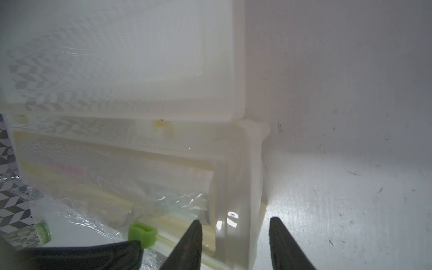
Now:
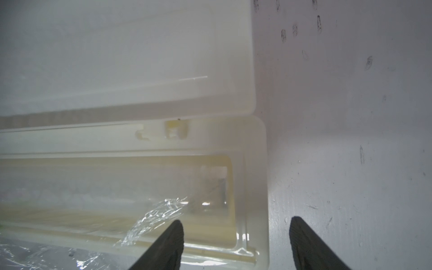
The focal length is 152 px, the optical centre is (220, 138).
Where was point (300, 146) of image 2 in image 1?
[343, 92]
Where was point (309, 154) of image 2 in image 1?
[357, 101]
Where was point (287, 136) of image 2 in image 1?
[326, 81]
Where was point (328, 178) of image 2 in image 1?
[387, 133]
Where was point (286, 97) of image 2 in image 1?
[326, 28]
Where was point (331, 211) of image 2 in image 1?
[390, 180]
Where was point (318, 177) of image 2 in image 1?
[371, 133]
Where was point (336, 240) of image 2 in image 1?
[396, 221]
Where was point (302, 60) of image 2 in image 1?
out of view
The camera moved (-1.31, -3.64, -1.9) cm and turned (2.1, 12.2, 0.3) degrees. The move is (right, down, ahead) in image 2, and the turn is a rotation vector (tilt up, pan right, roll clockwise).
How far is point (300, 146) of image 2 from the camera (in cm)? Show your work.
Match in image 1: (343, 92)
Lens distortion: small
With the camera's turn undone = (343, 92) rotated by (-2.1, -12.2, -0.3) degrees = (296, 103)
Parallax in y = 103 - 146 = -43 px
Pixels from centre = 103 - 138 = -35 px
Depth = (focal length * move down - pixels from centre * move ahead) / parallax = (152 * (-3.64) - (-35) * (-1.9)) / (-43) = (-553.28 - 66.5) / (-43) = -619.78 / (-43) = 14.4 cm
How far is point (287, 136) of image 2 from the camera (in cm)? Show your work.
Match in image 1: (326, 81)
Lens distortion: small
With the camera's turn undone = (326, 81) rotated by (-2.1, -12.2, -0.3) degrees = (282, 93)
Parallax in y = 93 - 136 = -43 px
Pixels from centre = 93 - 138 = -45 px
Depth = (focal length * move down - pixels from centre * move ahead) / parallax = (152 * (-3.64) - (-45) * (-1.9)) / (-43) = (-553.28 - 85.5) / (-43) = -638.78 / (-43) = 14.9 cm
